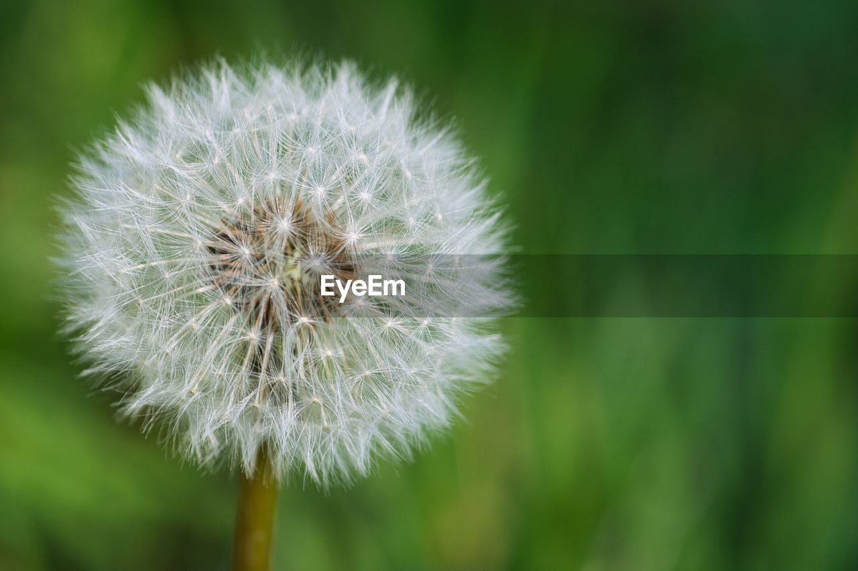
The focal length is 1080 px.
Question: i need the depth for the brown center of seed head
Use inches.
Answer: About 4 inches

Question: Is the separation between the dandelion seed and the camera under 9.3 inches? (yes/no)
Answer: Yes

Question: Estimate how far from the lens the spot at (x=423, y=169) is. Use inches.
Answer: About 5 inches

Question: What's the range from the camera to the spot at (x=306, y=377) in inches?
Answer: About 4 inches

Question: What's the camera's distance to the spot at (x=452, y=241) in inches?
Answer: About 4 inches

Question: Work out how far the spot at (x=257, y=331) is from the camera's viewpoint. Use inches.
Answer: About 4 inches

